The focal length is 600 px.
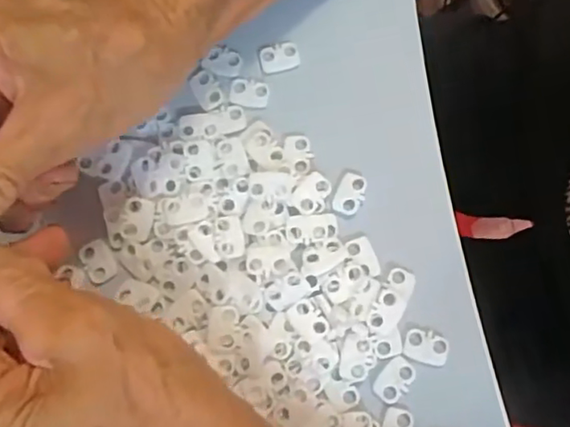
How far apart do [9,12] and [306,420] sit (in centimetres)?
18.2

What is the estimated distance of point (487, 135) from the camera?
0.494 m

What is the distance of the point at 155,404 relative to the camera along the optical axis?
0.599 feet

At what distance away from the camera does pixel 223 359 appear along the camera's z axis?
0.249 m

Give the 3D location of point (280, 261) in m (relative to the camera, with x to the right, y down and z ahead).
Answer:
(-0.001, 0.020, 0.253)

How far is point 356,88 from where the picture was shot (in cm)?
27.1

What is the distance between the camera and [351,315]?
0.246 m

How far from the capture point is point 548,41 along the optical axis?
0.463 meters

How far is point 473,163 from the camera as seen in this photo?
502 mm

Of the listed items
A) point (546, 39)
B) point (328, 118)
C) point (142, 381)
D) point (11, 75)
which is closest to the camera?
point (142, 381)

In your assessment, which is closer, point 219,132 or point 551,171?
point 219,132

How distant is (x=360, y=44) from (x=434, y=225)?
0.092 meters

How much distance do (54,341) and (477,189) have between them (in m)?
0.399

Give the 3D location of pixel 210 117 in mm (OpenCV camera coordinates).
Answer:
(-33, -43, 273)

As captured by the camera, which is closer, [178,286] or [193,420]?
[193,420]

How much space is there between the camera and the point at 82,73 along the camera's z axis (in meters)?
0.207

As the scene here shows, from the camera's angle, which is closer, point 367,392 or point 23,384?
point 23,384

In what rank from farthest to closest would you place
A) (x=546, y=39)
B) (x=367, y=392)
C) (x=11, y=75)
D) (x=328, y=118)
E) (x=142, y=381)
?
(x=546, y=39) > (x=328, y=118) > (x=367, y=392) > (x=11, y=75) > (x=142, y=381)

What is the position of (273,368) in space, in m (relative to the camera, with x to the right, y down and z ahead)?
(-0.004, 0.063, 0.248)

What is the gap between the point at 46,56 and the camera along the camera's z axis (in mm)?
205

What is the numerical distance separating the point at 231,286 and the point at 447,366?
0.310ft

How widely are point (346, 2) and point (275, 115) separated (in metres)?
0.066

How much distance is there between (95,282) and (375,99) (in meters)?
0.147
